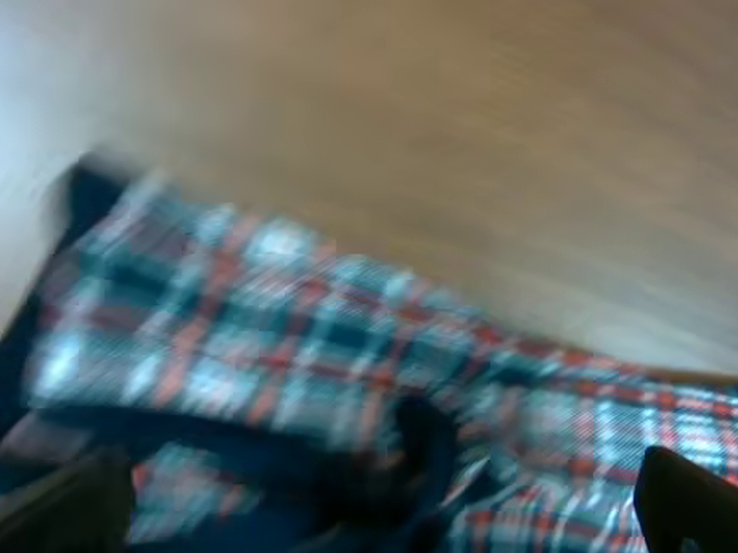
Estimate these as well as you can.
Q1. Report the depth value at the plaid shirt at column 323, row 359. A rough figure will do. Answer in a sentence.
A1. It's roughly 25 centimetres from the lens.

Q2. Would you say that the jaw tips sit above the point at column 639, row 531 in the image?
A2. Yes.

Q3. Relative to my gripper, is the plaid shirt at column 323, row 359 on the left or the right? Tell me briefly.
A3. Left!

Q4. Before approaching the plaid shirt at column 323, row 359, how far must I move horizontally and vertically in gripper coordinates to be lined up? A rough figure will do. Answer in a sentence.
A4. Shift 3 centimetres to the left and 7 centimetres down.

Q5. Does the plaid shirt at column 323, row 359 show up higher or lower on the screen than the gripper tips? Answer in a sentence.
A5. The plaid shirt at column 323, row 359 is higher in the frame.

